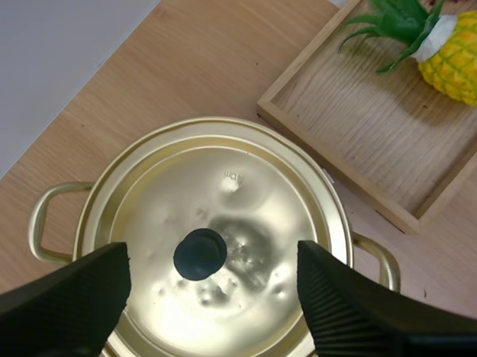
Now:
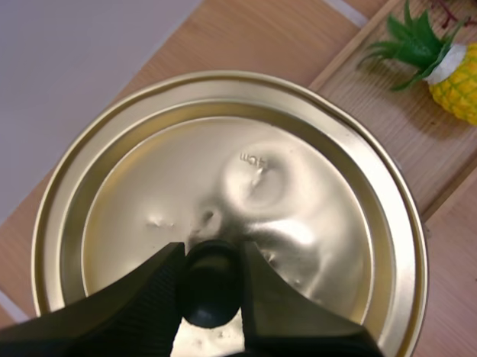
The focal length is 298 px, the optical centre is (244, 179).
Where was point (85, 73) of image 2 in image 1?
[48, 67]
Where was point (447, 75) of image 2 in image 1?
[437, 48]
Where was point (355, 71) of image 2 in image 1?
[337, 53]
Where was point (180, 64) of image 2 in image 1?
[149, 54]
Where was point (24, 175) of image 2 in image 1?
out of view
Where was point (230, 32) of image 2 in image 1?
[203, 18]
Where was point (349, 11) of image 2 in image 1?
out of view
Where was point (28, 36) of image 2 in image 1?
out of view
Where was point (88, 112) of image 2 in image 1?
[51, 108]
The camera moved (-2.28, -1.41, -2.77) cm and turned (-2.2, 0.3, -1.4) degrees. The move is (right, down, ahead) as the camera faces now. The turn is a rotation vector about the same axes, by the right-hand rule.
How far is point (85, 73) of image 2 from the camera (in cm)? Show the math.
In image 1: (48, 67)
Lens distortion: small
Corrected for the turn = (48, 67) rotated by (2.2, -0.3, 1.4) degrees = (46, 48)
Parallax in x = 46 - 85 = -39 px
Pixels from centre = 46 - 244 = -198 px
Depth = (focal length * move right - pixels from centre * move ahead) / parallax = (298 * (-2.28) - (-198) * (-2.77)) / (-39) = (-679.44 - 548.46) / (-39) = -1227.9 / (-39) = 31.5 cm
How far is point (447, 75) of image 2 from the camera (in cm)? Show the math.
In image 1: (437, 48)
Lens distortion: small
Corrected for the turn = (437, 48) rotated by (2.2, -0.3, 1.4) degrees = (441, 39)
Parallax in y = 39 - 75 = -36 px
Pixels from centre = 39 - 179 = -140 px
Depth = (focal length * move down - pixels from centre * move ahead) / parallax = (298 * (-1.41) - (-140) * (-2.77)) / (-36) = (-420.18 - 387.8) / (-36) = -807.98 / (-36) = 22.4 cm
